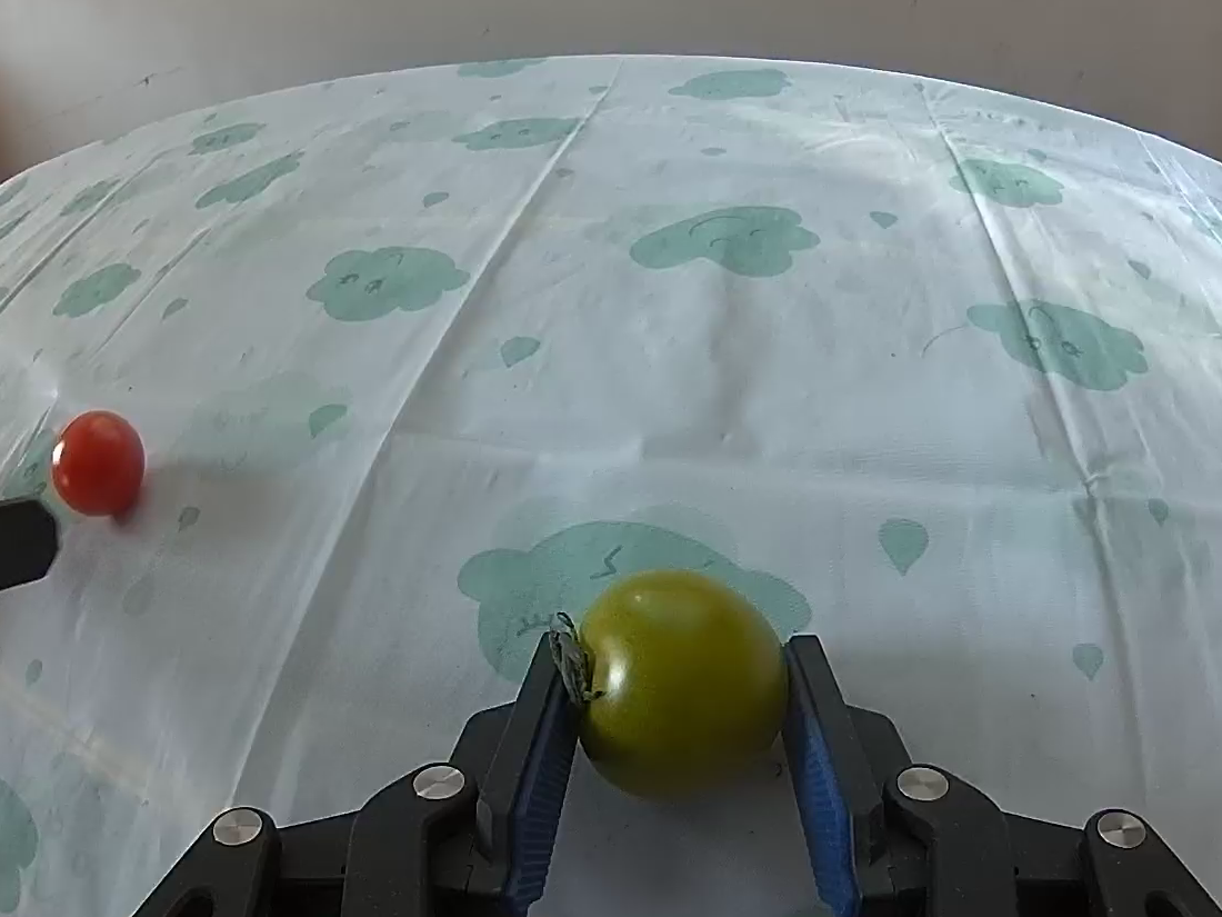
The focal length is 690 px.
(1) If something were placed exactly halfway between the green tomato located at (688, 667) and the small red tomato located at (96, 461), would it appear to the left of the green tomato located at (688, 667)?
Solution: yes
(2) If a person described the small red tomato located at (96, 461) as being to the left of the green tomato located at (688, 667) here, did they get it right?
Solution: yes
